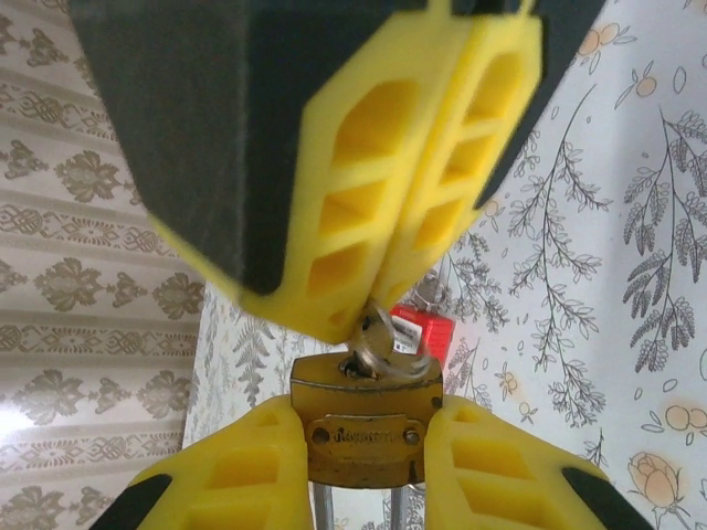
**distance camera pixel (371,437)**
8.2 cm.

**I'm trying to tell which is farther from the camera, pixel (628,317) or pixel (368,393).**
Pixel (628,317).

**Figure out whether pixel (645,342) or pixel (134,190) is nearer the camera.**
Pixel (645,342).

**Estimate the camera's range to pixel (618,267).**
18.8 cm.

